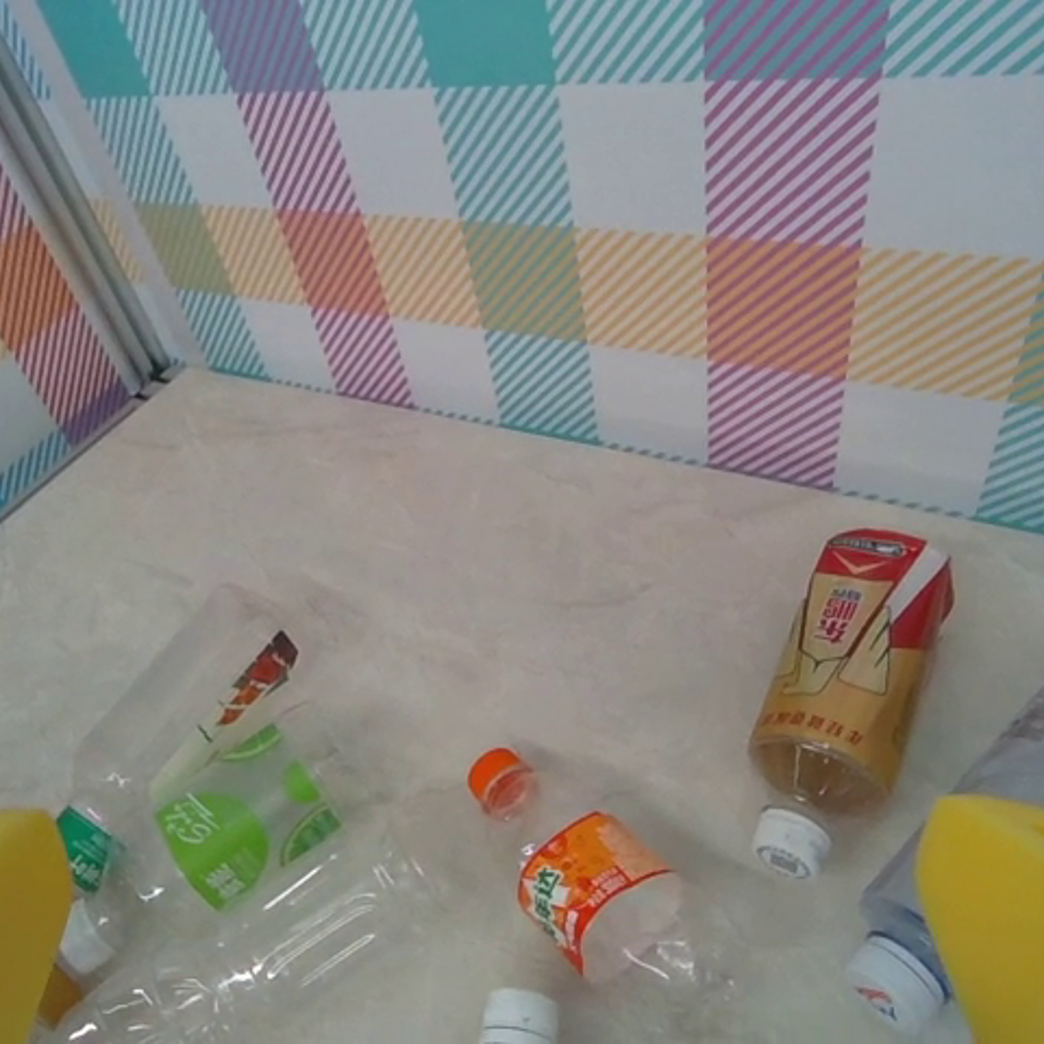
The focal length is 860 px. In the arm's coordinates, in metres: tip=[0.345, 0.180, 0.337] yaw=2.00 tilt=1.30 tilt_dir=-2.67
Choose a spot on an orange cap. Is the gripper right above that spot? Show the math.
Orange cap: pixel (501, 760)
Where the gripper would land: below the image
Offset right in the image ≈ -0.039 m
Offset up in the image ≈ 0.198 m
Image right, in the arm's axes = (cos(yaw), sin(yaw)) = (cos(2.00), sin(2.00)) = (-0.416, 0.909)
Image up, in the arm's axes = (-sin(yaw), cos(yaw)) = (-0.909, -0.416)
Move = offset right × image right + offset up × image up = -0.039 × (-0.416, 0.909) + 0.198 × (-0.909, -0.416) = (-0.164, -0.118) m
New position = tip + move = (0.345, 0.180) + (-0.164, -0.118) = (0.181, 0.062) m
Length of the move = √((-0.164)² + (-0.118)²) = 0.202 m
Lined up (within 0.02 m)? 0.202 ≥ 0.02, so no
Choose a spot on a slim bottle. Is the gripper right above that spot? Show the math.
Slim bottle: pixel (836, 718)
Where the gripper would land: below the image
Offset right in the image ≈ 0.117 m
Offset up in the image ≈ 0.181 m
Image right, in the arm's axes = (cos(yaw), sin(yaw)) = (cos(2.00), sin(2.00)) = (-0.416, 0.909)
Image up, in the arm's axes = (-sin(yaw), cos(yaw)) = (-0.909, -0.416)
Move = offset right × image right + offset up × image up = 0.117 × (-0.416, 0.909) + 0.181 × (-0.909, -0.416) = (-0.213, 0.031) m
New position = tip + move = (0.345, 0.180) + (-0.213, 0.031) = (0.132, 0.211) m
Length of the move = √((-0.213)² + 0.031²) = 0.215 m
Lined up (within 0.02 m)? 0.215 ≥ 0.02, so no
